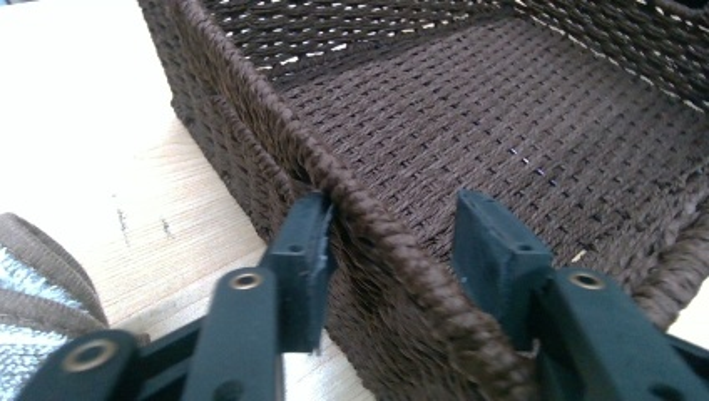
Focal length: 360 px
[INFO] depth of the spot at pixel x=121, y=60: 29.8 cm
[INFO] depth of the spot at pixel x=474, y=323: 6.8 cm
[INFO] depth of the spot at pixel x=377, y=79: 29.7 cm
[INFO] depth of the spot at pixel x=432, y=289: 7.2 cm
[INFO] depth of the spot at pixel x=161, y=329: 17.9 cm
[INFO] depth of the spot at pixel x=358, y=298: 11.0 cm
